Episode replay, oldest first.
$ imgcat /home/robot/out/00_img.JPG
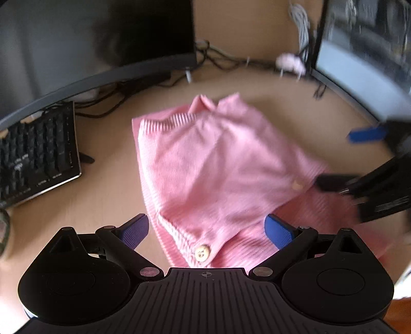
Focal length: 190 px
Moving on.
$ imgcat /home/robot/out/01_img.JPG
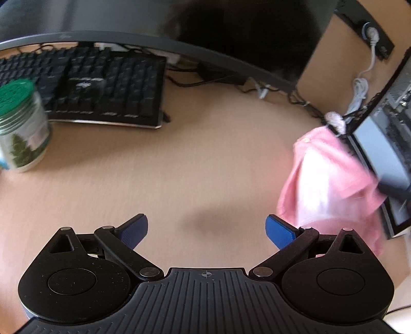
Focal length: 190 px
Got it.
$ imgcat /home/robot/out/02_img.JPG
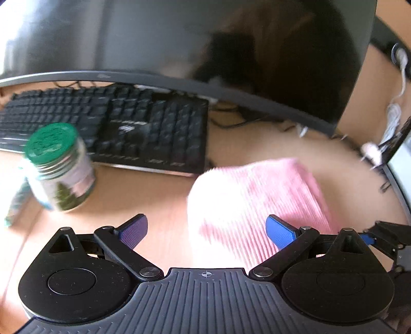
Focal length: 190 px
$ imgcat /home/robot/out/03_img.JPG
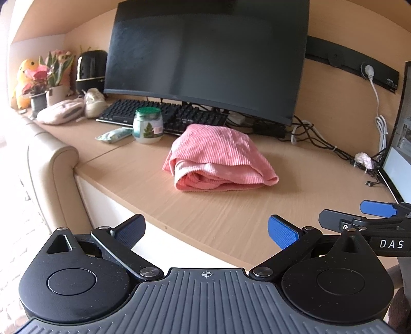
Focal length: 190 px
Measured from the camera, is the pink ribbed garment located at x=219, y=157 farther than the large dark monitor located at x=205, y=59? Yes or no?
No.

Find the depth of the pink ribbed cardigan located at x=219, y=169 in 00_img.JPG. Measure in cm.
Its depth is about 19.6 cm.

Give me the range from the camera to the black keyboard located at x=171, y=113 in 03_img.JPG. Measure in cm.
55.3 cm, roughly.

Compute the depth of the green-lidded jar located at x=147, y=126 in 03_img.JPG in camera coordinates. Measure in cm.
Maybe 44.7 cm.

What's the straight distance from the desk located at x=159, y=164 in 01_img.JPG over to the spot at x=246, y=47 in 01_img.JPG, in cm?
Roughly 18.5 cm.

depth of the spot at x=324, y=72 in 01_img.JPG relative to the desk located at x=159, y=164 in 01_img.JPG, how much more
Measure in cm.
17.4 cm farther.

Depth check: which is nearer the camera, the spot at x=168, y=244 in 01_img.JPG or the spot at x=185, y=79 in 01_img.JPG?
Looks like the spot at x=168, y=244 in 01_img.JPG.

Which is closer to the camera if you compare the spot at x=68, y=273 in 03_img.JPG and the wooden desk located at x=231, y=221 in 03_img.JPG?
Closer: the spot at x=68, y=273 in 03_img.JPG

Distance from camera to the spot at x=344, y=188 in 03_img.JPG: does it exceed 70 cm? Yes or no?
No.

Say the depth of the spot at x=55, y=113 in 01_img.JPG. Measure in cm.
Maybe 18.4 cm.

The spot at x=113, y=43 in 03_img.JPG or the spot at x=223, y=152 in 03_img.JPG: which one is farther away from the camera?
The spot at x=113, y=43 in 03_img.JPG is further.

